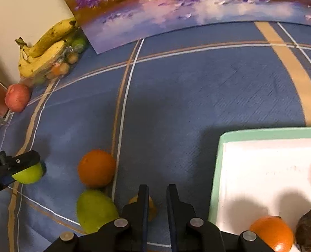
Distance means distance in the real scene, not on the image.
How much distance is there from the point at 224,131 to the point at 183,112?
45mm

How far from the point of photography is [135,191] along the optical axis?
5.91 inches

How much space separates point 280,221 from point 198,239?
0.203 ft

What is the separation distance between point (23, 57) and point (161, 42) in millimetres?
357

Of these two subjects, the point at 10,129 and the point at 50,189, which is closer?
the point at 50,189

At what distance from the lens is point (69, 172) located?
191 mm

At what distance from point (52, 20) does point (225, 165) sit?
46.3 centimetres

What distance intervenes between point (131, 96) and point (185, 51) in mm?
96

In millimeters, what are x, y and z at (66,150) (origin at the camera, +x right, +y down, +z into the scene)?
(-120, 30, 210)

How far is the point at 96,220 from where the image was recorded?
120 mm

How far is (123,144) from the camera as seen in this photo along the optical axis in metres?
0.178

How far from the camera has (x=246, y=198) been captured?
112 mm

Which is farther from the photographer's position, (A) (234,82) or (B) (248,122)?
(A) (234,82)

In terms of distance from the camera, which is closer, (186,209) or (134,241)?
(134,241)

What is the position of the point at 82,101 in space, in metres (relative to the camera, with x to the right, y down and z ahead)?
(-0.111, -0.038, 0.245)

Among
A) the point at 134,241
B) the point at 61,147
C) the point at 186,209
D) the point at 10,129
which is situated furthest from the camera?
the point at 10,129

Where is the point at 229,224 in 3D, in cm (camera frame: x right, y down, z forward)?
(5.7, 7.4, 10.7)

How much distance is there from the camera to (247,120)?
0.457ft

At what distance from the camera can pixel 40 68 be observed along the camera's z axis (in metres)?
0.301

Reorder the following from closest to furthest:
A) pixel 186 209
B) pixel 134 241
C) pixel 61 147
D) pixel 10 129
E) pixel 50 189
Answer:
pixel 134 241
pixel 186 209
pixel 50 189
pixel 61 147
pixel 10 129

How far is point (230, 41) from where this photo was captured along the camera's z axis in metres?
0.198

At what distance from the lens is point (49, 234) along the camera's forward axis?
0.522 feet

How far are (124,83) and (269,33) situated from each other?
0.223 metres
